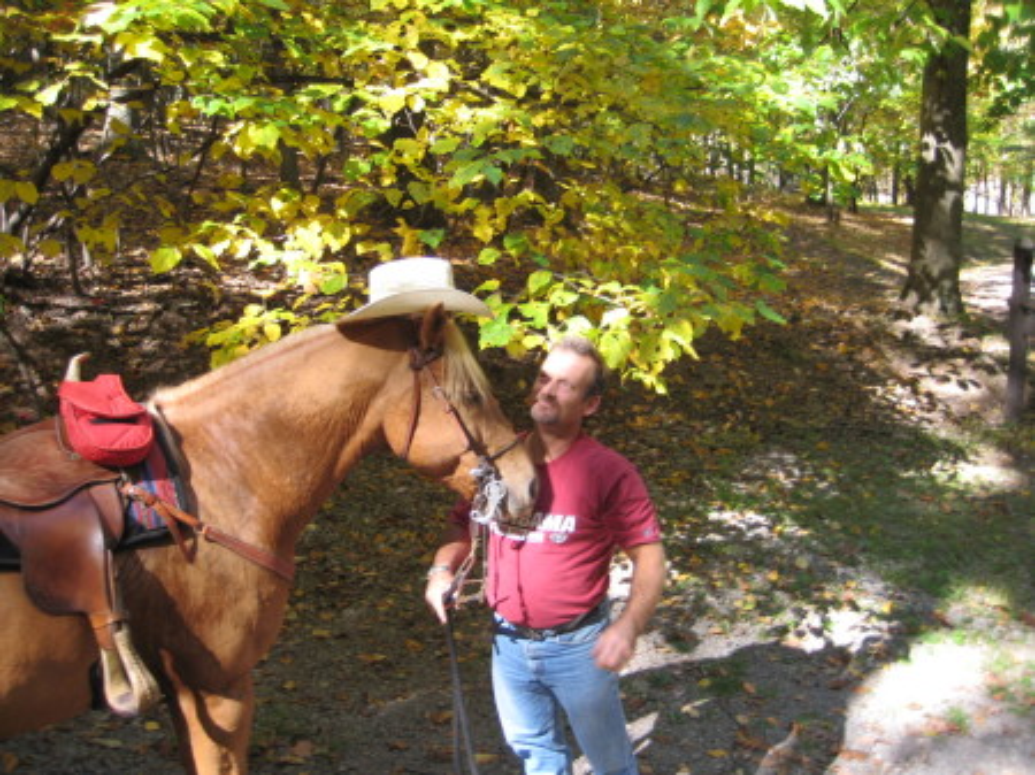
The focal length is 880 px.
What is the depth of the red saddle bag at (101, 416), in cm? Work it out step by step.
Opposite edges: (62, 421), (153, 421)
Actual span ≈ 25.0 cm
Span in the image = 153 − 62 = 91 px
Depth = focal length × actual span / span in the image = 880 × 25.0 / 91 = 241.8 cm
